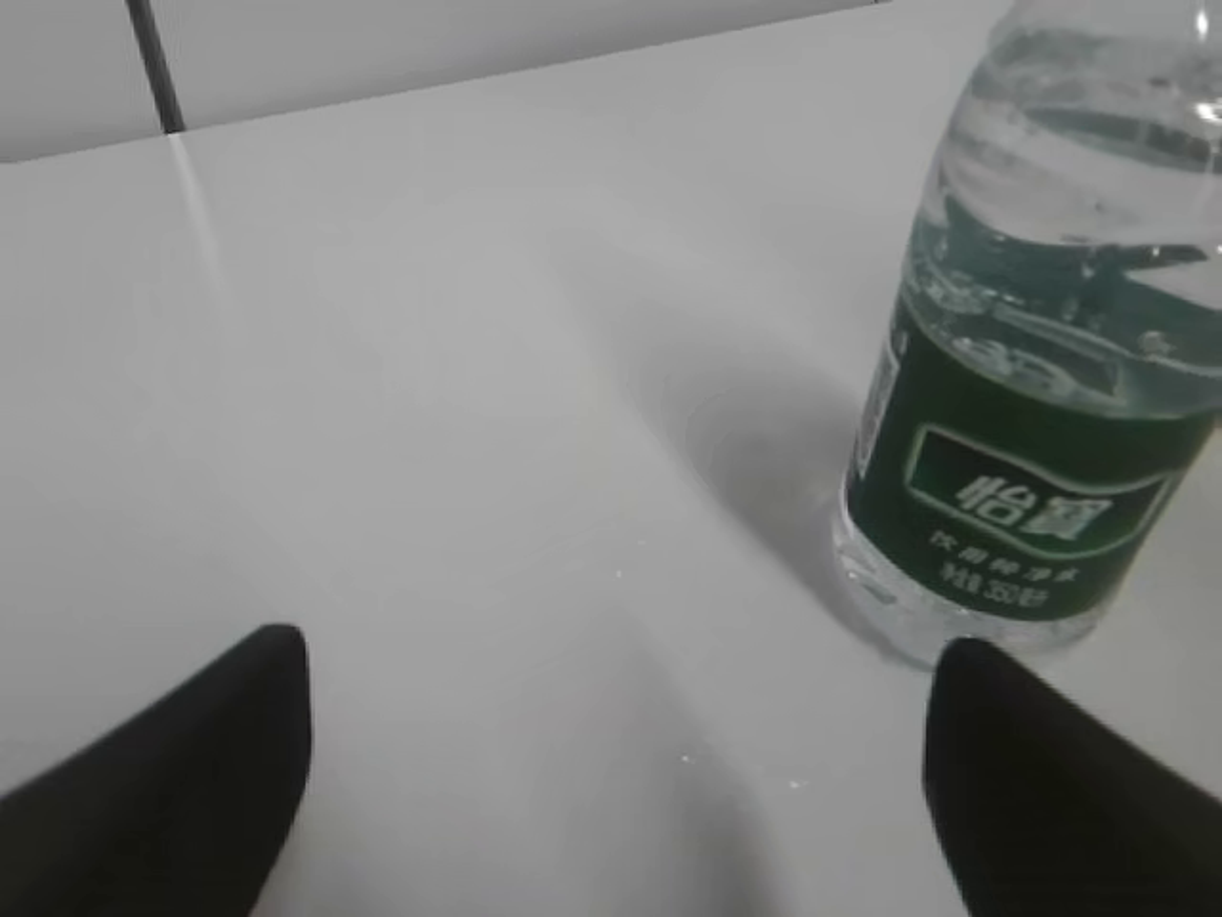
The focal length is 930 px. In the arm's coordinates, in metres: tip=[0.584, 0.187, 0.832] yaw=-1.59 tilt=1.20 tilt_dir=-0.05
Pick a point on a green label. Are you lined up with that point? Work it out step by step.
Green label: at (1012, 501)
Where the gripper would land, going straight down: (597, 870)
Gap right in the image ≈ 0.060 m
Gap up in the image ≈ 0.038 m
Image right, in the arm's axes = (cos(yaw), sin(yaw)) = (cos(-1.59), sin(-1.59)) = (-0.019, -1.000)
Image up, in the arm's axes = (-sin(yaw), cos(yaw)) = (1.000, -0.019)
Move = gap right × image right + gap up × image up = 0.060 × (-0.019, -1.000) + 0.038 × (1.000, -0.019) = (0.037, -0.061) m
Goal = tip + move = (0.584, 0.187) + (0.037, -0.061) = (0.621, 0.126) m
Length of the move = √(0.037² + (-0.061)²) = 0.071 m
Lined up (within 0.02 m)? 0.071 ≥ 0.02, so no
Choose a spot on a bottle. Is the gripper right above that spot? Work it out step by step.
Bottle: at (1045, 396)
Where the gripper would land, going straight down: (597, 870)
Gap right in the image ≈ 0.058 m
Gap up in the image ≈ 0.039 m
Image right, in the arm's axes = (cos(yaw), sin(yaw)) = (cos(-1.59), sin(-1.59)) = (-0.019, -1.000)
Image up, in the arm's axes = (-sin(yaw), cos(yaw)) = (1.000, -0.019)
Move = gap right × image right + gap up × image up = 0.058 × (-0.019, -1.000) + 0.039 × (1.000, -0.019) = (0.038, -0.059) m
Goal = tip + move = (0.584, 0.187) + (0.038, -0.059) = (0.622, 0.128) m
Length of the move = √(0.038² + (-0.059)²) = 0.070 m
Lined up (within 0.02 m)? 0.070 ≥ 0.02, so no
